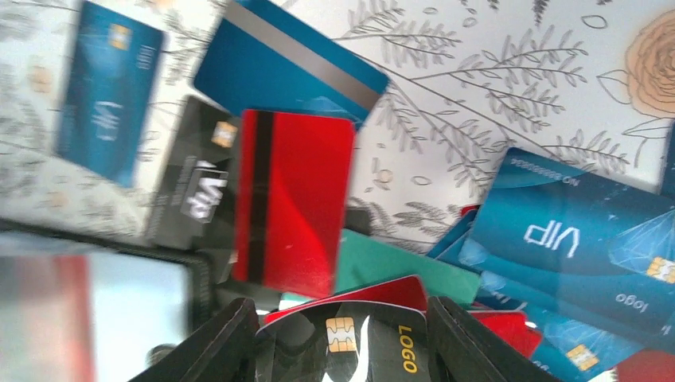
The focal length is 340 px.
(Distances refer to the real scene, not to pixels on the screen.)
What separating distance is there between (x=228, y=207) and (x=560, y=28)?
0.166m

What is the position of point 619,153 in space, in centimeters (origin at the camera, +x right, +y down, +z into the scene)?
(11.3, -1.7, 13.7)

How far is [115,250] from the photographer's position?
188 mm

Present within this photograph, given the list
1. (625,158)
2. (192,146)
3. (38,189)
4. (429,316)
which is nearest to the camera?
(429,316)

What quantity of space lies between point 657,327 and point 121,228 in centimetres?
26.3

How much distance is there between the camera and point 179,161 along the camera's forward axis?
0.177 metres

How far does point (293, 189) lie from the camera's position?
0.537 feet

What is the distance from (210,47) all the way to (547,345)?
20.8 cm

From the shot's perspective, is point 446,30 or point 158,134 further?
point 158,134

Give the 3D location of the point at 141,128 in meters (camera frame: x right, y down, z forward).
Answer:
(-0.104, -0.035, 0.179)

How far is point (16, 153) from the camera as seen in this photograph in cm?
19.9

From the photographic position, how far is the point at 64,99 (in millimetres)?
186

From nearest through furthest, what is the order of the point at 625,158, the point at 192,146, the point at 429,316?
the point at 429,316 < the point at 625,158 < the point at 192,146

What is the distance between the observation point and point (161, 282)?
0.598 feet

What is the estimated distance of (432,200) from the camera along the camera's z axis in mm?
155

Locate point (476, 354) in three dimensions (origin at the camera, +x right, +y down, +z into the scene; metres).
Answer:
(0.026, 0.030, 0.063)

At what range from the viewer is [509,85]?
0.141 m

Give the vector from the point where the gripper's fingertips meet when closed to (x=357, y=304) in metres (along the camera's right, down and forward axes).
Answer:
(0.004, 0.000, 0.009)

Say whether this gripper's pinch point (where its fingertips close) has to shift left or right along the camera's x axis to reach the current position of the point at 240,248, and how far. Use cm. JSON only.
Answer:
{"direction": "left", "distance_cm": 5.3}

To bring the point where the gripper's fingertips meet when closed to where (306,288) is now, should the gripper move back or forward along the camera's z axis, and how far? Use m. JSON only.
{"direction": "forward", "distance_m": 0.076}

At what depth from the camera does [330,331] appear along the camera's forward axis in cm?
10.1

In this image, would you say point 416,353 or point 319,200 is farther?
point 319,200

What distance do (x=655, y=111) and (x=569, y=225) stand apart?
54 millimetres

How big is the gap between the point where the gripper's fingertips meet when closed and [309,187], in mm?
78

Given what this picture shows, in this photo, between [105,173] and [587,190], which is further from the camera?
[105,173]

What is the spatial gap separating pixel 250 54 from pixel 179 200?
0.084m

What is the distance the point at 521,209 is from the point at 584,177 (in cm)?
2.6
